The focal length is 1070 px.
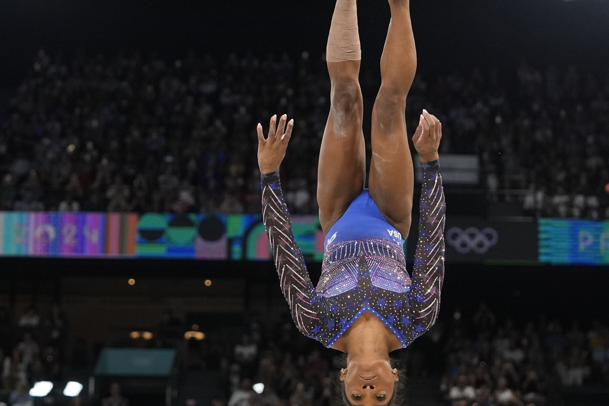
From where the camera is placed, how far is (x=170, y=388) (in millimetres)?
15719

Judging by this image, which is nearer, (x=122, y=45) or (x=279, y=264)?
(x=279, y=264)

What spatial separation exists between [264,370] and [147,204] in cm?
346

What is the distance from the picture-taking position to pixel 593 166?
18301 mm

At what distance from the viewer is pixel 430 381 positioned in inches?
722

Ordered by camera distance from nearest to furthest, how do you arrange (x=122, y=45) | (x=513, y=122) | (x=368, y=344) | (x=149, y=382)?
1. (x=368, y=344)
2. (x=149, y=382)
3. (x=513, y=122)
4. (x=122, y=45)

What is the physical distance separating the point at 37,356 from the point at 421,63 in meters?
10.8

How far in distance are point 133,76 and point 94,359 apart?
584 centimetres

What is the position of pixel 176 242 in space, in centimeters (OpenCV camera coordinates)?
(-203, 63, 1716)

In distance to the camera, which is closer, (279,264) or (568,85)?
(279,264)

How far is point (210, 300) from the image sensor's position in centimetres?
2190

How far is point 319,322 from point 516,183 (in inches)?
522

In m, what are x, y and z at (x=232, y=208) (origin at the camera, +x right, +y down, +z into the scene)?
(-1.15, 0.09, 17.21)

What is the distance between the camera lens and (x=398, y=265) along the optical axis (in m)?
5.98

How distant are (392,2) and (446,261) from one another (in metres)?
12.0

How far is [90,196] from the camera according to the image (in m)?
17.8

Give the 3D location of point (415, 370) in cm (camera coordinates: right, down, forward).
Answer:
(197, 297, 1890)

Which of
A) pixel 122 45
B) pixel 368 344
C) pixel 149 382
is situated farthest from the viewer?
pixel 122 45

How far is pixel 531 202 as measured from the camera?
17.2m

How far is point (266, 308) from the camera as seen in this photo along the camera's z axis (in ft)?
70.9

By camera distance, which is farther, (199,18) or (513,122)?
(199,18)

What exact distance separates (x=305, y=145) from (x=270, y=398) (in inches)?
206

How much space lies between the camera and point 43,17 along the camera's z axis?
2321 centimetres
